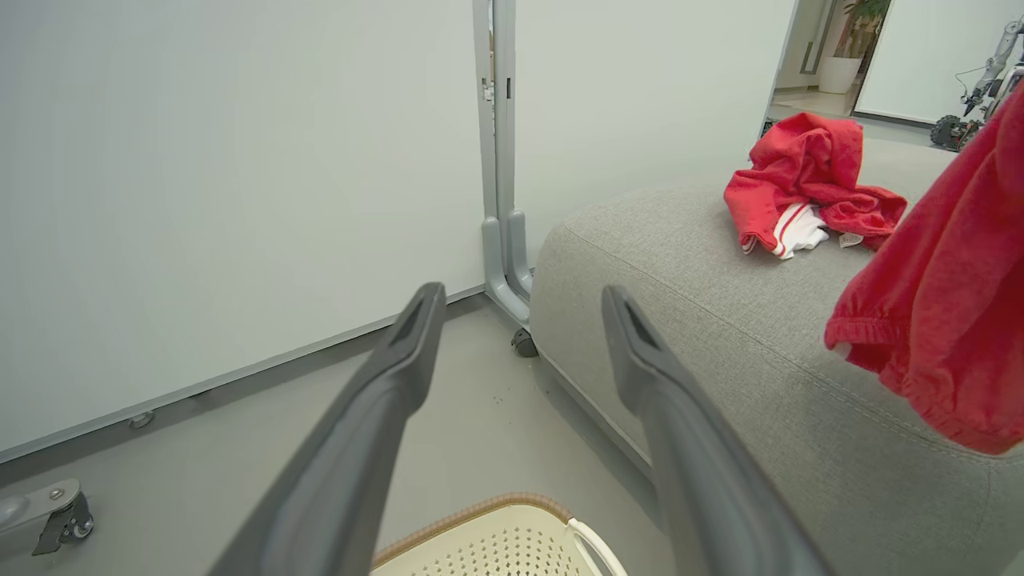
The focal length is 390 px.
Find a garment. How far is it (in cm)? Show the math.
Location: (805, 157)
Edges: (806, 113), (819, 241)
Span in pixels = sqrt((819 - 806)^2 + (241 - 113)^2) = 129 px
Real span ≈ 14.9 cm
Depth = focal length * real span / span in pixels = 390 * 14.9 / 129 = 45.0 cm
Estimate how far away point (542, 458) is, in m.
0.602
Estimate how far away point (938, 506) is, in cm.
25.2
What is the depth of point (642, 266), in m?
0.457
